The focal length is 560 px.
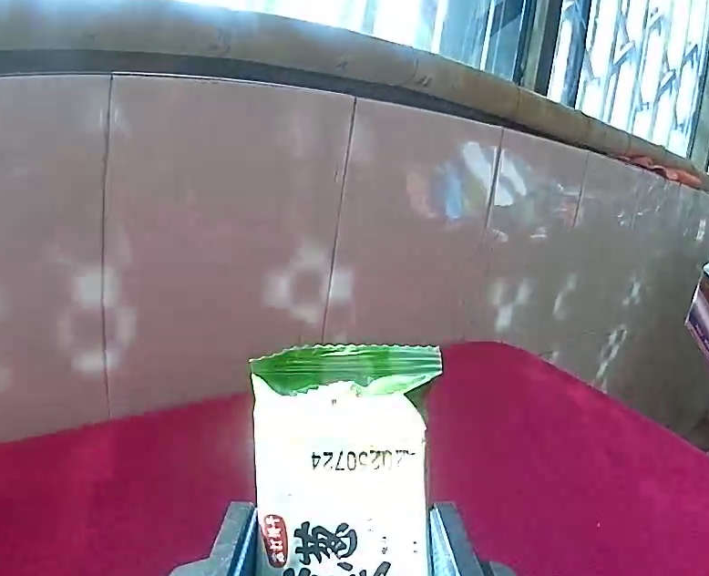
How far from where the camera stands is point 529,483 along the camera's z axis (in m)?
0.396

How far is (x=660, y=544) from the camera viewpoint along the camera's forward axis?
337mm

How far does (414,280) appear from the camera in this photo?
1.822 feet

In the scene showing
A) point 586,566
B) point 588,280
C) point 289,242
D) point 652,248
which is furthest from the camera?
point 652,248

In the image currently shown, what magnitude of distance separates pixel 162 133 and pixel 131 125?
0.023 m

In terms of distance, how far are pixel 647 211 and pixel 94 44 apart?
0.873 meters

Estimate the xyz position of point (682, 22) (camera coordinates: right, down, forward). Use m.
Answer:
(0.906, -0.779, 1.255)

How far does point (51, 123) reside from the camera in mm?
305

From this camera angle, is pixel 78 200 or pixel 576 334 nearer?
pixel 78 200

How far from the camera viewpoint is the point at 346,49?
47.3 centimetres

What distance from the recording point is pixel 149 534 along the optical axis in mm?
291

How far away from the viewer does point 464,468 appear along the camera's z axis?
1.323ft

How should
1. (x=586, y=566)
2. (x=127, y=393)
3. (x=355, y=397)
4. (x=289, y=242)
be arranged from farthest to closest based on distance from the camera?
(x=289, y=242), (x=127, y=393), (x=586, y=566), (x=355, y=397)

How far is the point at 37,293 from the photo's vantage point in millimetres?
331

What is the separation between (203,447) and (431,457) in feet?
0.565

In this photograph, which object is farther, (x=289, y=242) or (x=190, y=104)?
(x=289, y=242)

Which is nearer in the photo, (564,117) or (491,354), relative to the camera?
(491,354)

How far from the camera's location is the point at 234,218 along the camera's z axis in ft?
1.348

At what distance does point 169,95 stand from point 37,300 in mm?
162

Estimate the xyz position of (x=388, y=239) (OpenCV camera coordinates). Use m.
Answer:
(0.031, -0.045, 0.517)

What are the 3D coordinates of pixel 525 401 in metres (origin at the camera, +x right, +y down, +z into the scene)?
(0.166, 0.107, 0.518)

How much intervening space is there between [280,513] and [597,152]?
81.0 cm

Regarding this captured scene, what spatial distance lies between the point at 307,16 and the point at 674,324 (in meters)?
1.068
